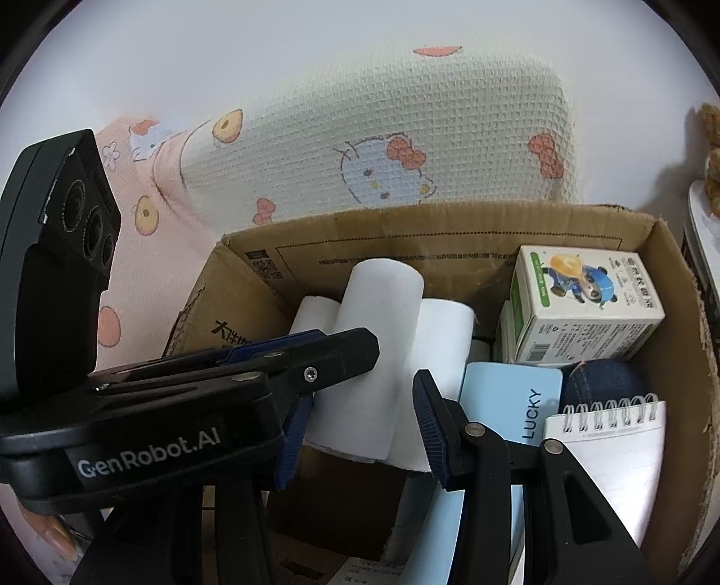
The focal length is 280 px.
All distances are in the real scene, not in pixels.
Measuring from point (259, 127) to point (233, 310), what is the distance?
23.7cm

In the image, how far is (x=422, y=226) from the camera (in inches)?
5.60

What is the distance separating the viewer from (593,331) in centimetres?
10.1

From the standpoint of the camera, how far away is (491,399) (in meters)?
0.124

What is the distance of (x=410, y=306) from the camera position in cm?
14.7

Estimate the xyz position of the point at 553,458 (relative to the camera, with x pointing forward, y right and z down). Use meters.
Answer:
(0.060, 0.059, 0.047)

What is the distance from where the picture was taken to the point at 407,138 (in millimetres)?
257

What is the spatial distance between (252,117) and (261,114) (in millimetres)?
15

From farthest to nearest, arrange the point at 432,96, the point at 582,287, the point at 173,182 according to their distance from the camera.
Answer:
the point at 173,182 → the point at 432,96 → the point at 582,287

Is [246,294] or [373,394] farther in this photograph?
[246,294]

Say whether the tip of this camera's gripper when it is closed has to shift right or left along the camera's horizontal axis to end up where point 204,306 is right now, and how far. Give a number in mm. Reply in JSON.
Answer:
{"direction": "left", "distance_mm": 107}

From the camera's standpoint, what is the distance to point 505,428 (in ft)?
0.370

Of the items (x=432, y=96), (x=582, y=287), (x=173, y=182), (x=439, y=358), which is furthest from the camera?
(x=173, y=182)

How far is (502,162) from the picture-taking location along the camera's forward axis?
25.0cm

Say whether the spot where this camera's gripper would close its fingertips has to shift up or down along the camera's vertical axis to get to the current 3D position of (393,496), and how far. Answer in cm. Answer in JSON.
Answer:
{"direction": "down", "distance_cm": 14.4}

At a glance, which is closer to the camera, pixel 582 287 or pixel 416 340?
pixel 582 287

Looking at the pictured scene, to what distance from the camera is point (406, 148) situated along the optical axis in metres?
0.267

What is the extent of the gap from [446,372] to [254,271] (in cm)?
15.6

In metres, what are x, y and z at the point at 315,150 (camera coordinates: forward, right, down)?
(0.290, -0.054, -0.182)

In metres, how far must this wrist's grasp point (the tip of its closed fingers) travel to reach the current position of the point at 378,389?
0.009

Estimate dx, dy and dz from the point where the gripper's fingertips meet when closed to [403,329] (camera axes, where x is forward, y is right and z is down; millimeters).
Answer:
(12, 21, -24)

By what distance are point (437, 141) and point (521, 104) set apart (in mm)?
104

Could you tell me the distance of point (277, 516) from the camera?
0.223 m

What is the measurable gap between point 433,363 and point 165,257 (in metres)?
0.484

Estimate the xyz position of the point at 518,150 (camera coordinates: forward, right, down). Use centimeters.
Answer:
(23.1, 17.1, -16.7)

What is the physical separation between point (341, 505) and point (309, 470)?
5.1cm
